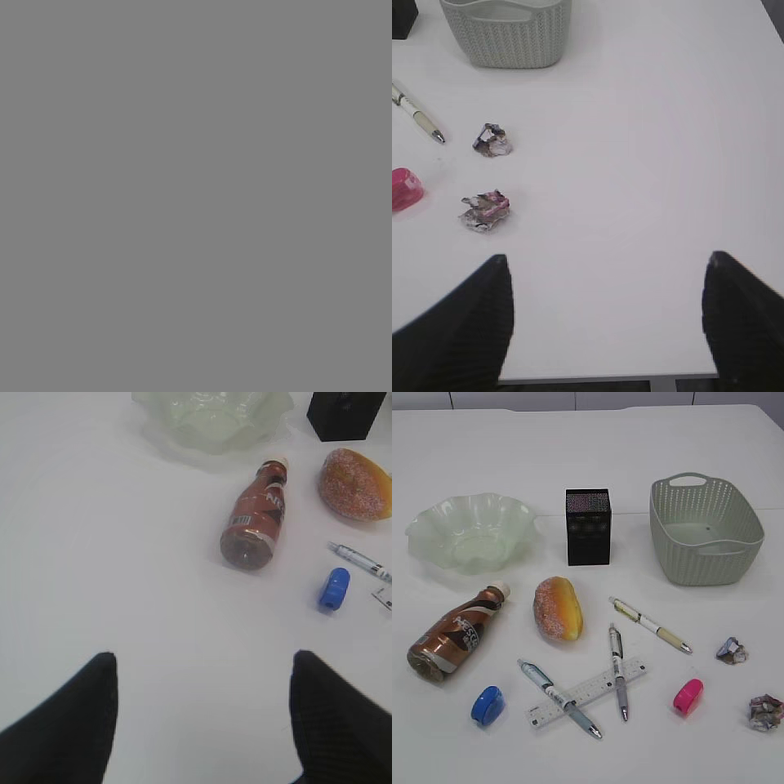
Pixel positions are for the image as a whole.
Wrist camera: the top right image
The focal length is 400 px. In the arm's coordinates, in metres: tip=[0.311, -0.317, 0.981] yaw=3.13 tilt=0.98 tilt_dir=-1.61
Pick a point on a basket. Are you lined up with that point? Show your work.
Basket: at (507, 34)
Spot straight below the gripper: (591, 366)
Gap right in the picture ≈ -0.100 m
Gap up in the picture ≈ 0.356 m
Picture right, in the arm's axes = (cos(yaw), sin(yaw)) = (cos(3.13), sin(3.13)) = (-1.000, 0.012)
Picture up, in the arm's axes = (-sin(yaw), cos(yaw)) = (-0.012, -1.000)
Move = gap right × picture right + gap up × picture up = -0.100 × (-1.000, 0.012) + 0.356 × (-0.012, -1.000) = (0.096, -0.357) m
Target = tip + move = (0.311, -0.317) + (0.096, -0.357) = (0.407, -0.674) m
Length of the move = √(0.096² + (-0.357)²) = 0.370 m
Lined up (within 0.02 m)? 0.370 ≥ 0.02, so no
